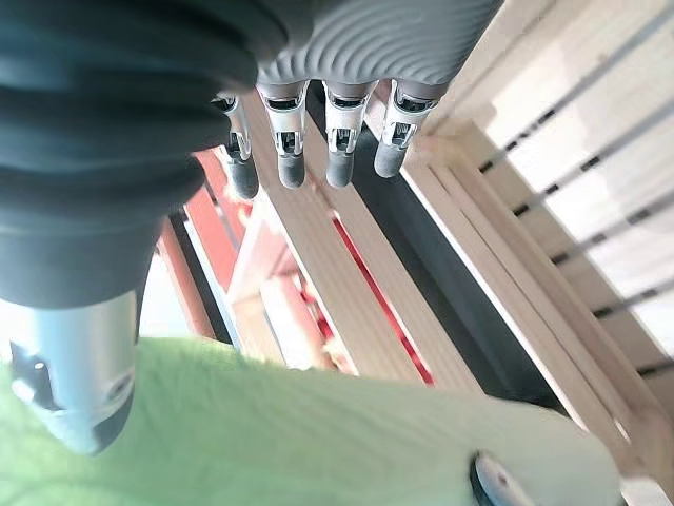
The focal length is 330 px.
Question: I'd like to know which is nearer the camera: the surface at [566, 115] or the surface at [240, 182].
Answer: The surface at [240, 182].

